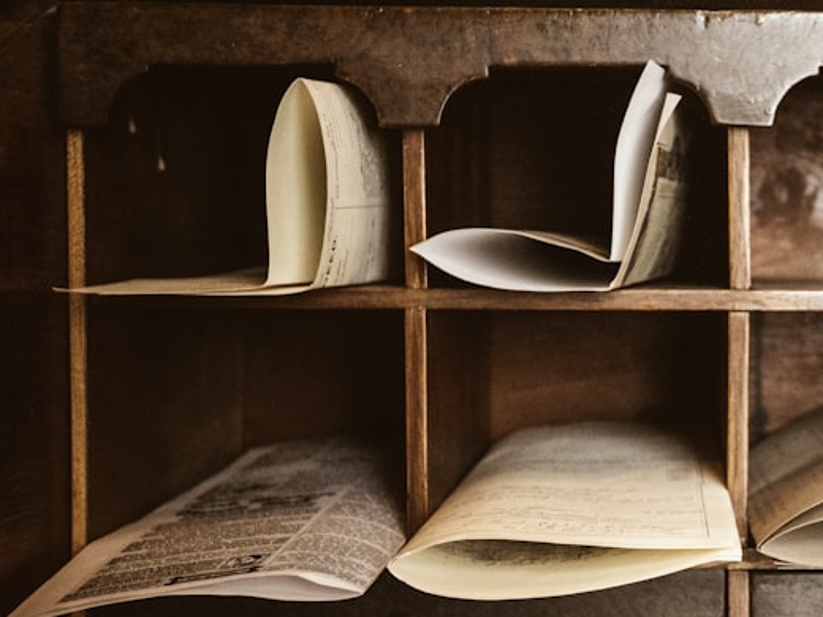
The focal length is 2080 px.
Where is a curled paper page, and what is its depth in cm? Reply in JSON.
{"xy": [309, 204], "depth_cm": 68.1}
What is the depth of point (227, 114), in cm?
82.8
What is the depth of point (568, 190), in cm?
85.1
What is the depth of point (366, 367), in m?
0.859
